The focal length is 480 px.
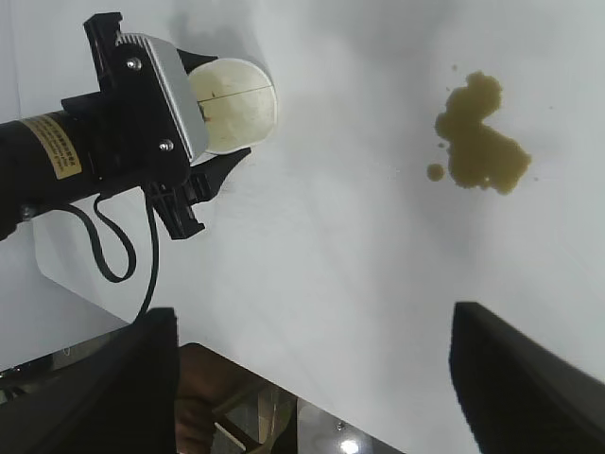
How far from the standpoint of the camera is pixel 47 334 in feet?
2.597

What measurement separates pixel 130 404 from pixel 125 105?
205mm

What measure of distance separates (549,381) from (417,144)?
0.845 feet

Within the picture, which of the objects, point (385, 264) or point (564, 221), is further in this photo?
point (385, 264)

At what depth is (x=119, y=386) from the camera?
8.8 centimetres

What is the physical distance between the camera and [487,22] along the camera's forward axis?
0.287 meters

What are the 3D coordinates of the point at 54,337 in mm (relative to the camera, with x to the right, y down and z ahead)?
(-412, 196, 800)

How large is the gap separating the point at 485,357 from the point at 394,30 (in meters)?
0.270

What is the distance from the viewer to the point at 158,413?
107 mm

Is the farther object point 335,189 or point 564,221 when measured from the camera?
point 335,189

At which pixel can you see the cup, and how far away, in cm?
[236,103], 37.9 cm

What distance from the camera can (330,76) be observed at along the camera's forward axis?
359 mm

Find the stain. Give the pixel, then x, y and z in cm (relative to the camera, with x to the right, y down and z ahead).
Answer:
(482, 152), at (10.9, -4.0, 30.1)

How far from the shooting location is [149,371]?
0.101 meters

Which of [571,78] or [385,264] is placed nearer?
[571,78]

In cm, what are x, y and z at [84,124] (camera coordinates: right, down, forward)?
(-11.9, -5.0, 26.2)

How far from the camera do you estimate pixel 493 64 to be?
28.9 centimetres

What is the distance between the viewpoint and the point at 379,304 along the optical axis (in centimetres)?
36.3

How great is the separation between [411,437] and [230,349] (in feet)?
0.638
